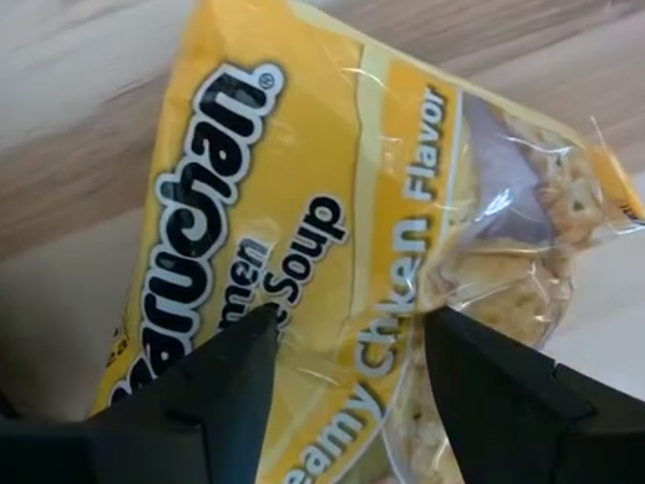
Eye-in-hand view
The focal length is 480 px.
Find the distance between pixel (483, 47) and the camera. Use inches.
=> 4.3 in, roughly.
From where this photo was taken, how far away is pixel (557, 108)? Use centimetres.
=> Roughly 11.8 cm.
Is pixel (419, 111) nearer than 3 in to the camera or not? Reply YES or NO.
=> NO
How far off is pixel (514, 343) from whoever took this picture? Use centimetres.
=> 8.5 cm or so.
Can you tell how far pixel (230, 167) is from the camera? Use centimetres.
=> Pixel (230, 167) sits about 9.5 cm away.
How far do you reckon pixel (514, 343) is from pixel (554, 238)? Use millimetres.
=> About 39 mm apart.
